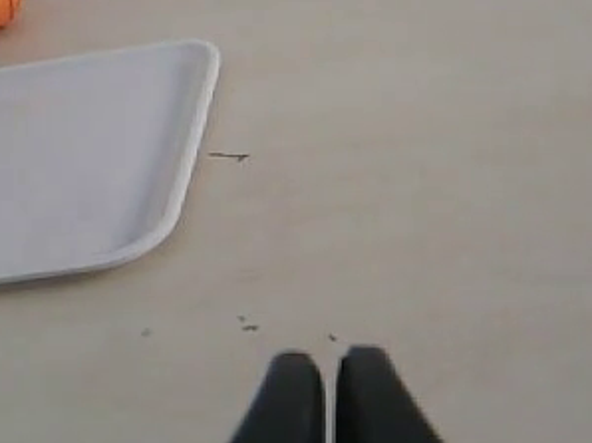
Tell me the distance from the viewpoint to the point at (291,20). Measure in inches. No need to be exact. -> 23 inches
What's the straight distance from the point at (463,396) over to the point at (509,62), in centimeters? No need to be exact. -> 22 centimeters
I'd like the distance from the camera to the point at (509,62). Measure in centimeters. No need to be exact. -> 49 centimeters
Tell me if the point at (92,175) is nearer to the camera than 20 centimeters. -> No
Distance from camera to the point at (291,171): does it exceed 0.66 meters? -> No
